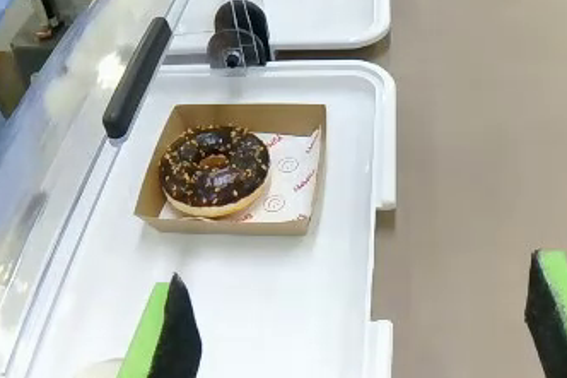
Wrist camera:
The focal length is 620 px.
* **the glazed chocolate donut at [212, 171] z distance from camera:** 0.50 m
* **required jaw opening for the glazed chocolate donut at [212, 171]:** 0.09 m
